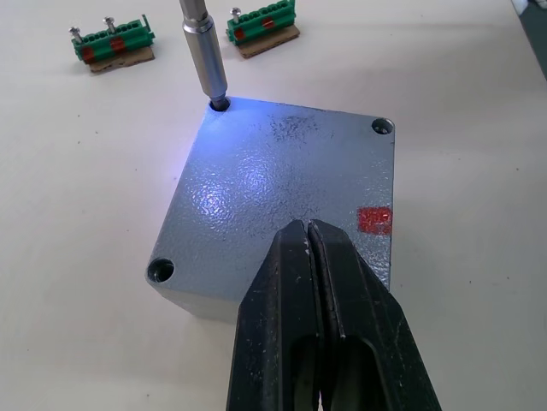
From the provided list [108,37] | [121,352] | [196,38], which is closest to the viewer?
[196,38]

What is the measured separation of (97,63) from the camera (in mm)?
218

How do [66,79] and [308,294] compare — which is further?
[66,79]

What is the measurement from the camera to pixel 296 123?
128mm

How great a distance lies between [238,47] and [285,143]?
132mm

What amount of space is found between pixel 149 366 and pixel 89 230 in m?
0.075

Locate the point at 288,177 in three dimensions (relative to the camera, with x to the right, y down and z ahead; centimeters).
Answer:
(0.5, -0.9, 11.6)

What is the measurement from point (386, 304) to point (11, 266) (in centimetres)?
17.8

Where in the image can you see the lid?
[282,196]

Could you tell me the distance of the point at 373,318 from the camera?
2.39 inches

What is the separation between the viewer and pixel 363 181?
116 millimetres

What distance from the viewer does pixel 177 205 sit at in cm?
11.1

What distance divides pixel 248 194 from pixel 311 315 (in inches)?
2.34

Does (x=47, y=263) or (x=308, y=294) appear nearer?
(x=308, y=294)

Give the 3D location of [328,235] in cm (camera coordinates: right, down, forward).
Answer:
(1.4, 0.8, 8.6)

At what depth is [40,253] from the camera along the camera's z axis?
0.537 feet

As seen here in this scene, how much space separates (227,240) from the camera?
0.345 ft

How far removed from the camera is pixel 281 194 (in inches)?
4.44
